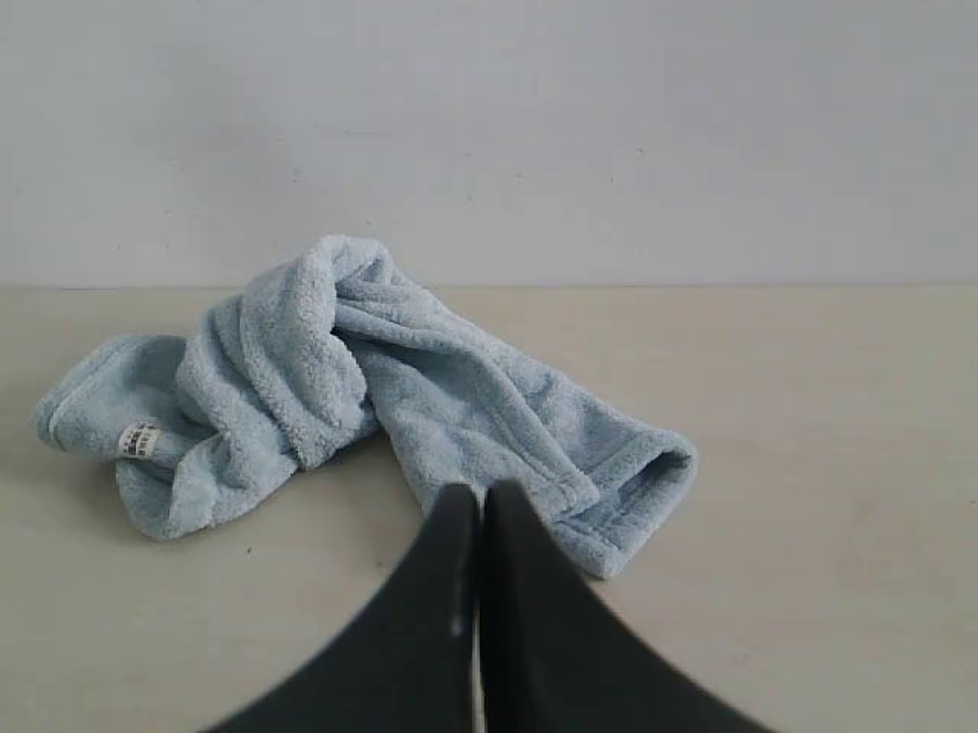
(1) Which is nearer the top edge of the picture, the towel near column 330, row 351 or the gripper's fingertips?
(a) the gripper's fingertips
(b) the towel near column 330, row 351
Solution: b
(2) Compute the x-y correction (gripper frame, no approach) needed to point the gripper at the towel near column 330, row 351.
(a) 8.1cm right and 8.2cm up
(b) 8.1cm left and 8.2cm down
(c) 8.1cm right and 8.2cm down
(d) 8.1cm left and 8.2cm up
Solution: b
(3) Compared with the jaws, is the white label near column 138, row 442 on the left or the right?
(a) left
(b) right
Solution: a
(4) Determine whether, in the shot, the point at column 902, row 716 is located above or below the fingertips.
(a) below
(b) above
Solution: a
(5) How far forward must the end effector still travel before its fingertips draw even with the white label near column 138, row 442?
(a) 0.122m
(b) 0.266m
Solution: b
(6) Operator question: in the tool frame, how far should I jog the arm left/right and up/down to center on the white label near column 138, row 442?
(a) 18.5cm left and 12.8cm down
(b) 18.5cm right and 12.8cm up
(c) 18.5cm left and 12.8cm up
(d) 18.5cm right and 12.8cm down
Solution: a
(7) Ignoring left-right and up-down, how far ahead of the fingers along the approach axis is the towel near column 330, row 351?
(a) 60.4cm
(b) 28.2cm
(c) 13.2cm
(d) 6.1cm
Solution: b
